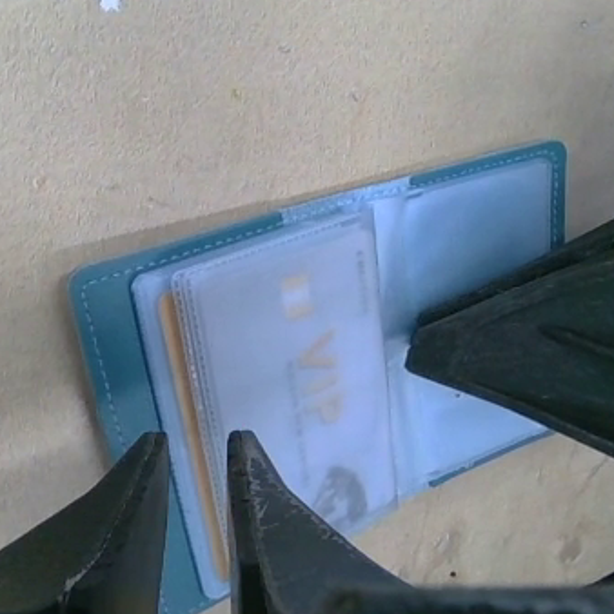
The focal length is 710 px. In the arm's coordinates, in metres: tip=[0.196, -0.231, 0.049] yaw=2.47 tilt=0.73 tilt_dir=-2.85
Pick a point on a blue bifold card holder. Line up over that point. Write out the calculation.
Blue bifold card holder: pixel (266, 326)
Spot straight below the gripper: (146, 402)
Error right in the picture ≈ 0.031 m
Error up in the picture ≈ 0.016 m
Picture right, in the arm's axes = (cos(yaw), sin(yaw)) = (cos(2.47), sin(2.47)) = (-0.783, 0.622)
Picture up, in the arm's axes = (-sin(yaw), cos(yaw)) = (-0.622, -0.783)
Move = error right × picture right + error up × picture up = 0.031 × (-0.783, 0.622) + 0.016 × (-0.622, -0.783) = (-0.034, 0.007) m
Target = tip + move = (0.196, -0.231) + (-0.034, 0.007) = (0.162, -0.224) m
Length of the move = √((-0.034)² + 0.007²) = 0.035 m
Lined up before the move (within 0.02 m)? 0.035 ≥ 0.02, so no
